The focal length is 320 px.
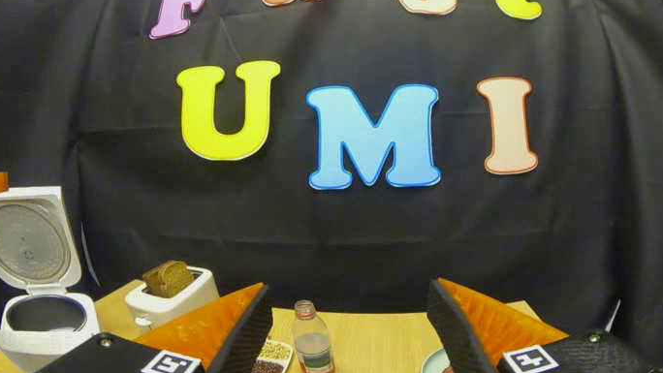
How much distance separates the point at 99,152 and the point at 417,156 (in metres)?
1.006

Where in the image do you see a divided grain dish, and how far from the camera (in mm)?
(272, 359), 511 mm

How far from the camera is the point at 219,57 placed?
78.4 cm

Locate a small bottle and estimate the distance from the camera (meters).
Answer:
[313, 346], 0.413 meters

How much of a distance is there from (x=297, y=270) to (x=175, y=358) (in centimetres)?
76.2

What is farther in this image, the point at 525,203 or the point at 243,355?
the point at 525,203

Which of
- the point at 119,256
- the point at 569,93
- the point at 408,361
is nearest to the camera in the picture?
the point at 408,361

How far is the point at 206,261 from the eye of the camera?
836 millimetres

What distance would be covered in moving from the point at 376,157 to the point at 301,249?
33.1cm

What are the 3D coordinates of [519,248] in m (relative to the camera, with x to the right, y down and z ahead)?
(0.504, 0.206, 0.723)

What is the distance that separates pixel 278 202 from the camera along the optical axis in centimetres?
79.8

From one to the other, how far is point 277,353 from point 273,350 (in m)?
0.013

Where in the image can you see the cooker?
[36, 325]

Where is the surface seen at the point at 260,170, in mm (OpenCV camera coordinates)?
(-186, -46, 798)

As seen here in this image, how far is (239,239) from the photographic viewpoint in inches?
32.21

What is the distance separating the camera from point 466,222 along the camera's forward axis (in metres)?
0.742

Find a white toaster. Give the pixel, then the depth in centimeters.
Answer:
[168,297], 50.5 centimeters

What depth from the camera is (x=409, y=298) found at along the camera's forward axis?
776 mm

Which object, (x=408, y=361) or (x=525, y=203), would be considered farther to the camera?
(x=525, y=203)

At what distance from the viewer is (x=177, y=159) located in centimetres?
82.1

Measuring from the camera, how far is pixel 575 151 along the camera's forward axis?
680mm
